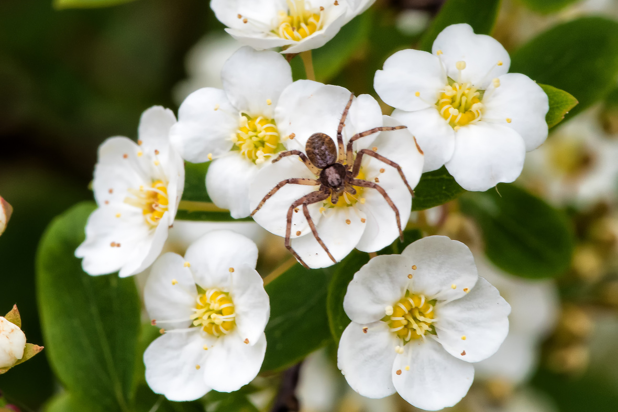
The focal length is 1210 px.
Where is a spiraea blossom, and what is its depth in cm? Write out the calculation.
Pixel: (353, 203)
Edges: (336, 86), (340, 259)
Apparent span = sqrt((340 - 336)**2 + (259 - 86)**2) = 173 px
True span ~ 1.1 cm
Depth = focal length * true span / apparent span = 1210 * 1.1 / 173 = 7.7 cm
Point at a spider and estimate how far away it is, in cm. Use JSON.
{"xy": [334, 175], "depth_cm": 7.5}
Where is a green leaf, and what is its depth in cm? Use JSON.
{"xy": [86, 317], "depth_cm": 8.8}
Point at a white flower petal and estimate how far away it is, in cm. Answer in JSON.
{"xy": [473, 323], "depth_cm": 7.5}
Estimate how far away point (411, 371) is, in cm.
7.5
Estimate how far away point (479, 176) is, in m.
0.07
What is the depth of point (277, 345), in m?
0.08
